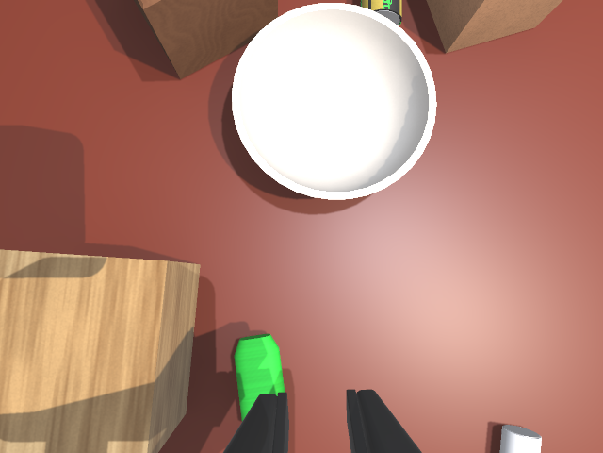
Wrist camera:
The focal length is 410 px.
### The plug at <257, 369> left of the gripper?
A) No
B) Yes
B

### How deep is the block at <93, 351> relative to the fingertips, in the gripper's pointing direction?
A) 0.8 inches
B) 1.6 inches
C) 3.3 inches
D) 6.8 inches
A

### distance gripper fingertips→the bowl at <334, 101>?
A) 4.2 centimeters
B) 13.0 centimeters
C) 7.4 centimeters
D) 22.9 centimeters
B

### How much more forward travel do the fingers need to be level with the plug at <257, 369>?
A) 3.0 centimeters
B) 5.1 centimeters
B

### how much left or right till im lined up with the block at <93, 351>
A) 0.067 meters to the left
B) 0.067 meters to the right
A

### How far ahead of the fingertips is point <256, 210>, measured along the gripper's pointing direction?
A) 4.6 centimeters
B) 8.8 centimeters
B

